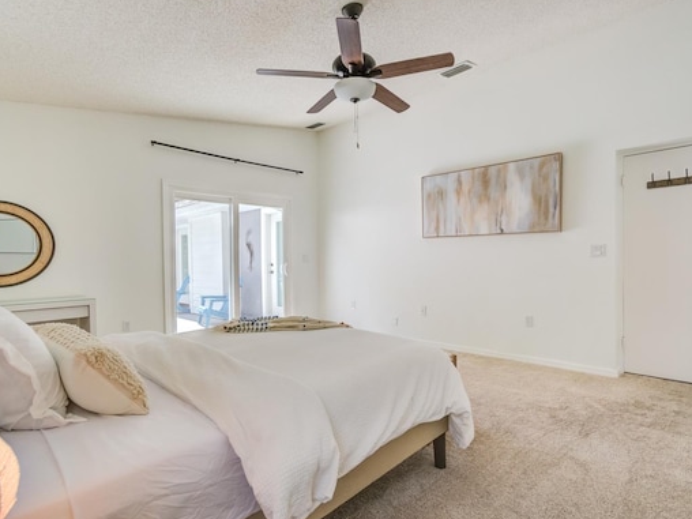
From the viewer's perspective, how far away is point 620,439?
2.35m

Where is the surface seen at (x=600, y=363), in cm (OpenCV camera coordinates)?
(234, 96, 362)

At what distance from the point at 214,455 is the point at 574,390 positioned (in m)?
3.07

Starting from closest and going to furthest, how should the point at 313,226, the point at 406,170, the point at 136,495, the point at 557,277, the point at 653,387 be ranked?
1. the point at 136,495
2. the point at 653,387
3. the point at 557,277
4. the point at 406,170
5. the point at 313,226

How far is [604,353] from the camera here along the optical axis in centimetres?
360

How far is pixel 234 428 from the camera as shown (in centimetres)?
122

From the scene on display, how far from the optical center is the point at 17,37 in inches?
104

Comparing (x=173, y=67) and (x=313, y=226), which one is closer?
(x=173, y=67)

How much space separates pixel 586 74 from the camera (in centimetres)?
369

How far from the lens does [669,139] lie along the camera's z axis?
3.30 meters

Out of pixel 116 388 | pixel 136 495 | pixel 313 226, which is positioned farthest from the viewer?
pixel 313 226

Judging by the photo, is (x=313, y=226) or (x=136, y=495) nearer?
(x=136, y=495)

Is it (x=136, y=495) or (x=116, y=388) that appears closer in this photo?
(x=136, y=495)

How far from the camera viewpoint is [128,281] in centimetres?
428

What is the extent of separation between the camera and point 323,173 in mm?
6063

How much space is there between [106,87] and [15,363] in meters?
3.27

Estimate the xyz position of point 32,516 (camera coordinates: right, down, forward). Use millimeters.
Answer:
(-724, 593, 867)

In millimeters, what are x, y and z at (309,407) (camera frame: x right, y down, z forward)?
(-128, 521, 1350)

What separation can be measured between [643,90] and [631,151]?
503 mm

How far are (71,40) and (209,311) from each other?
3323 mm

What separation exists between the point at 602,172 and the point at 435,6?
6.98 ft

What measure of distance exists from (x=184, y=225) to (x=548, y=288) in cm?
424

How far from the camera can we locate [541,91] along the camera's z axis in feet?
13.0
